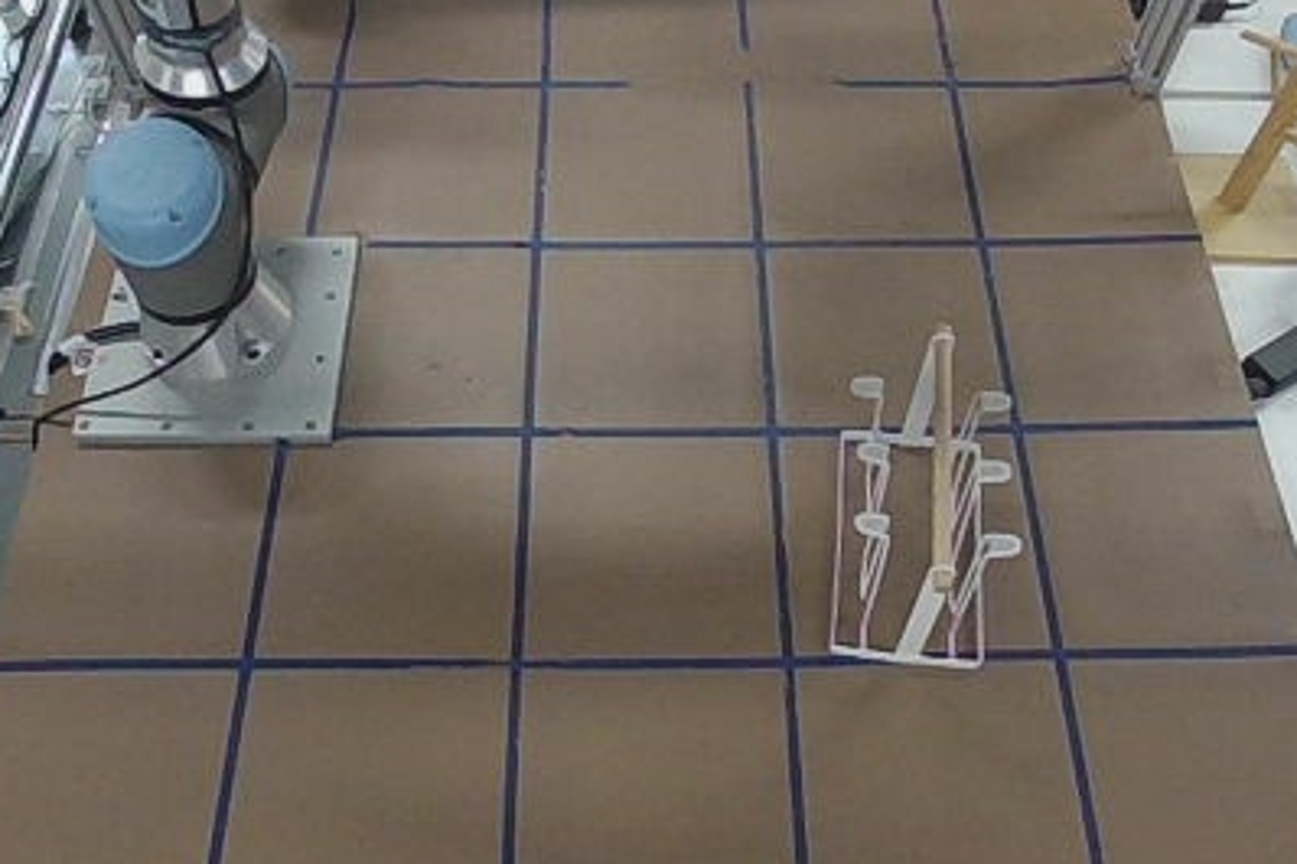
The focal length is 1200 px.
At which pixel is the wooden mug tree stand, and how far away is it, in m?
(1259, 197), 1.397 m
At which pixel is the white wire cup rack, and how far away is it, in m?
(904, 559), 1.105 m
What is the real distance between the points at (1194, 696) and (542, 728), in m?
0.564
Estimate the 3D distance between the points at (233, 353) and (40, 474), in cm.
21.6
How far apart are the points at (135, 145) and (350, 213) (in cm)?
30.3
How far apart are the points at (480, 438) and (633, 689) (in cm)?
29.9
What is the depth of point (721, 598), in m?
1.093
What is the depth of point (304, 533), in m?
1.127
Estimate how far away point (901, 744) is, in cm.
102.6
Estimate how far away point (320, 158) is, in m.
1.359
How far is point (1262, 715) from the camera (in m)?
1.031
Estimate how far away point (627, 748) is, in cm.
102.8
